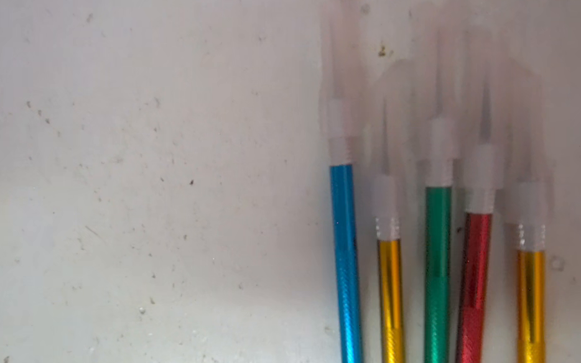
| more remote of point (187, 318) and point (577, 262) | point (187, 318) |
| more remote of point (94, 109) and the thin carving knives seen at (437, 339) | point (94, 109) |
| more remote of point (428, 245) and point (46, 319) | point (46, 319) |
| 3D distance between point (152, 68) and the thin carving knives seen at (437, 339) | 13.9 cm |
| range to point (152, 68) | 16.4 cm |
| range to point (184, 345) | 16.2 cm |
